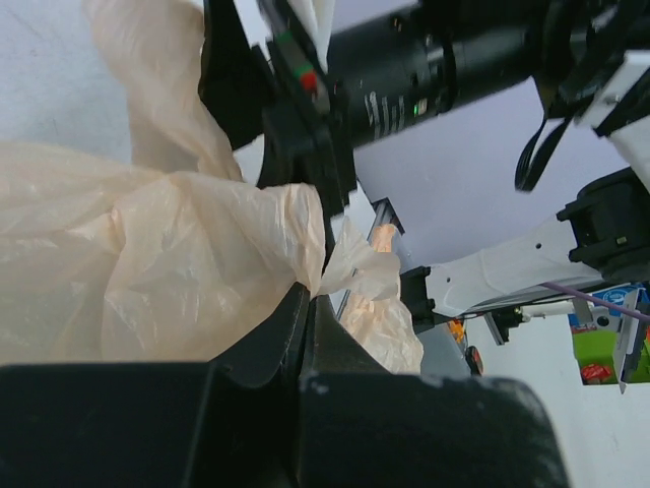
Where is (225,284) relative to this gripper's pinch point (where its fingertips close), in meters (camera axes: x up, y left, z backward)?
(0.000, 0.042, -0.045)

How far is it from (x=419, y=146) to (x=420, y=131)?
3.1cm

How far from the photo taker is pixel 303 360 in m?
0.081

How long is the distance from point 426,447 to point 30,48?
413 millimetres

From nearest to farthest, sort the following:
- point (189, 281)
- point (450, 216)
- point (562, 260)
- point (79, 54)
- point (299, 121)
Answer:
point (299, 121) → point (189, 281) → point (79, 54) → point (562, 260) → point (450, 216)

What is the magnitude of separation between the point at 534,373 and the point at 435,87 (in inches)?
87.82

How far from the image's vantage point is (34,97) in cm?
30.8

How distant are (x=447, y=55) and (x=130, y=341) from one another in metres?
0.211

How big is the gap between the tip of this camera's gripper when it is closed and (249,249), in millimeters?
45

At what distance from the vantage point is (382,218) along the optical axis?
82.1cm

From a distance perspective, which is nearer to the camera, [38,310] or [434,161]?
[38,310]

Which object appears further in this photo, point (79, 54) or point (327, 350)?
point (79, 54)

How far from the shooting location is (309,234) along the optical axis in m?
0.155

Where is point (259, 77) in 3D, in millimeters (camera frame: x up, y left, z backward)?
(92, 34, -215)

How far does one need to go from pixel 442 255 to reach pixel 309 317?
2.739 feet

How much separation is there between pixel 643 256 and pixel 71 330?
1.497 ft

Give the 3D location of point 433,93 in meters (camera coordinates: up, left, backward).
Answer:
(0.073, -0.052, -0.186)

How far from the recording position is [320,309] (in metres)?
0.114

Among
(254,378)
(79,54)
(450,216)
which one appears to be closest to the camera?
(254,378)

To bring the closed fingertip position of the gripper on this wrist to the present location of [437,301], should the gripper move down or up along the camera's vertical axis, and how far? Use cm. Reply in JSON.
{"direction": "down", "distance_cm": 5.2}

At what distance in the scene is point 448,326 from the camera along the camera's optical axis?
99.6 centimetres

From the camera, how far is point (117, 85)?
374mm

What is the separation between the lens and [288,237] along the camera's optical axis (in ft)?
0.511

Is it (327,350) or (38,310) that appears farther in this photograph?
(38,310)

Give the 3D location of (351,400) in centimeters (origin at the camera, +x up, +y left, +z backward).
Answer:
(-1.2, -0.2, -3.1)

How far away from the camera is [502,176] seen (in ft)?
2.469

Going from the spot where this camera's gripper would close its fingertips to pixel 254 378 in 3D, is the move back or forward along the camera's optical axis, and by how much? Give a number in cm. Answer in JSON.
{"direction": "back", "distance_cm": 8.3}
